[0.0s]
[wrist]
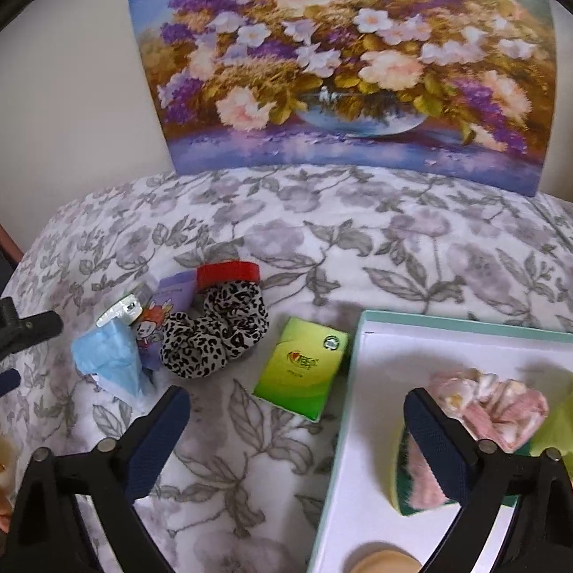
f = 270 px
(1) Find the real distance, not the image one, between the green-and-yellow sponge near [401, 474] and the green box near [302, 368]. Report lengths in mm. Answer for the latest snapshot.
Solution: 93 mm.
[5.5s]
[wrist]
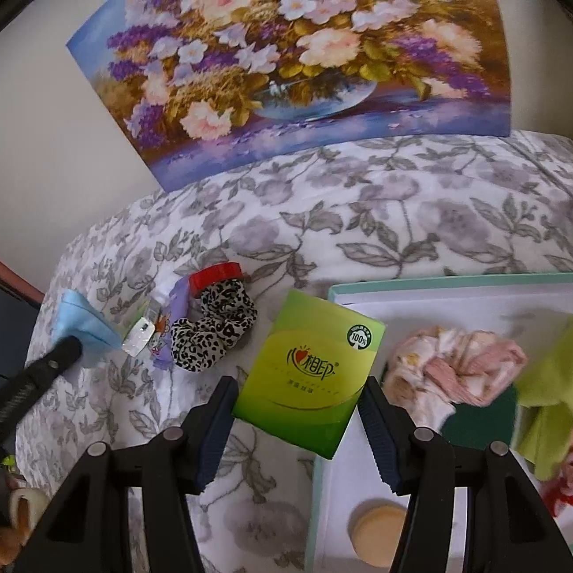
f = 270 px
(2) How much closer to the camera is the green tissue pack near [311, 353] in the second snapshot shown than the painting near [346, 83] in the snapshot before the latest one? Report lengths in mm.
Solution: 132 mm.
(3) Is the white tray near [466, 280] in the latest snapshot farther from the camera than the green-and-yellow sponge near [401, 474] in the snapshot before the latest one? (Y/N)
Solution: Y.
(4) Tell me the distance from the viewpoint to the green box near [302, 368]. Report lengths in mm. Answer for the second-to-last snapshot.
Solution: 175 mm.
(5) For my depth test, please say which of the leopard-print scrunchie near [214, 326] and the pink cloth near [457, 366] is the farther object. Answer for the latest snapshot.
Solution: The leopard-print scrunchie.
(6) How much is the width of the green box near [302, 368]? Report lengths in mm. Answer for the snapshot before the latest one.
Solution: 46 mm.
